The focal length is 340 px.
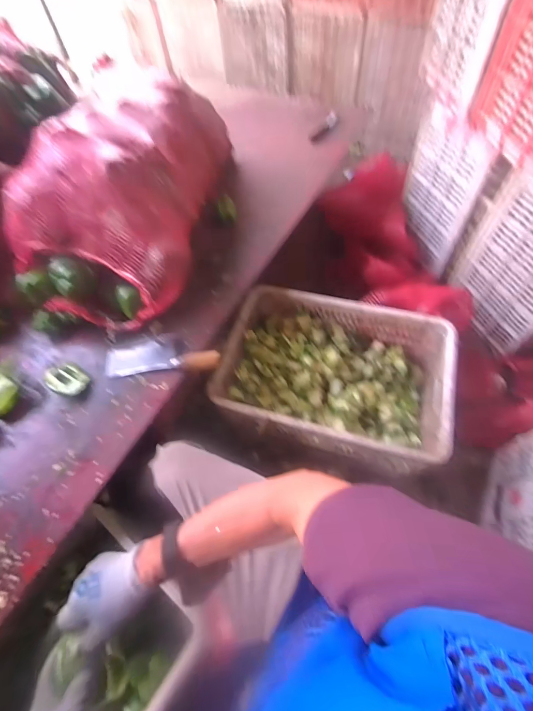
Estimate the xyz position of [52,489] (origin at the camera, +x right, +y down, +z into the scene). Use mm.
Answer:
(-413, 259, 663)

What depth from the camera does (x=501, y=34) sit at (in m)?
0.725

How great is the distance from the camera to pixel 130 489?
1.032m

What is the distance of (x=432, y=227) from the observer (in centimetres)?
118.0

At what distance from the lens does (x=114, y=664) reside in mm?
444

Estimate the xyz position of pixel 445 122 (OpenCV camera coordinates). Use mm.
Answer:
(515, -669, 989)

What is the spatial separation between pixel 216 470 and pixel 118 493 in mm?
584

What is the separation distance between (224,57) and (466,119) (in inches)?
65.62

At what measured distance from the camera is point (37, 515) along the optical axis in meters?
0.650

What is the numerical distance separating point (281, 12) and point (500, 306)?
169.1 centimetres

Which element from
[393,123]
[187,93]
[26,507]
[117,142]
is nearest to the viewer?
[26,507]

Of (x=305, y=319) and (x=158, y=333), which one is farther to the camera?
(x=305, y=319)

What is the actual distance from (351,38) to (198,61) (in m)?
0.977

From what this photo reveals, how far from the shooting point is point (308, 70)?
170.6 cm

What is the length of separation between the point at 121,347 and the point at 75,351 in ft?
0.371

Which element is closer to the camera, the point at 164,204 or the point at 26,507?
the point at 26,507

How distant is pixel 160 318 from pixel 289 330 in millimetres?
353

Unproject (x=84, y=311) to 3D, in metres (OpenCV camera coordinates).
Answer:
(-0.425, -0.103, 0.804)

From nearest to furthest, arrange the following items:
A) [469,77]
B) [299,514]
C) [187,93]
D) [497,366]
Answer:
[299,514], [469,77], [187,93], [497,366]

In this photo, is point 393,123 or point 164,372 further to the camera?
point 393,123

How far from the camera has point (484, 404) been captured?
103.7cm

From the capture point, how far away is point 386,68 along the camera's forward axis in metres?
1.502

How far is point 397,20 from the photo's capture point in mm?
1363
